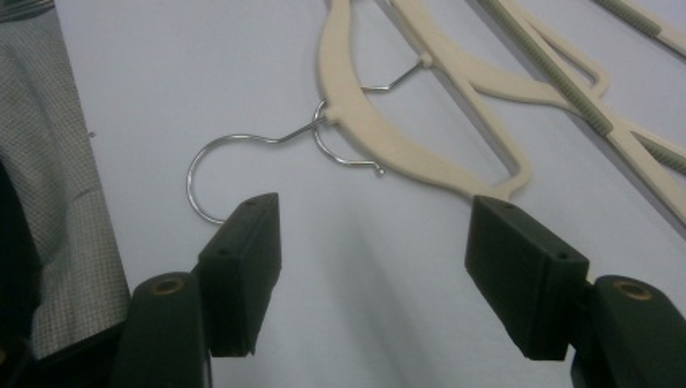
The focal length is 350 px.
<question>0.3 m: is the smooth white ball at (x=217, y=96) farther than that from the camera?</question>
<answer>I don't see the smooth white ball anywhere in the frame.</answer>
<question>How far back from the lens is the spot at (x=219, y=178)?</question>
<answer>0.172 m.</answer>
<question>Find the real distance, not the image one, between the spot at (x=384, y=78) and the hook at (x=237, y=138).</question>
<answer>0.086 m.</answer>
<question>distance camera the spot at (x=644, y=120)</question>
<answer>0.188 m.</answer>
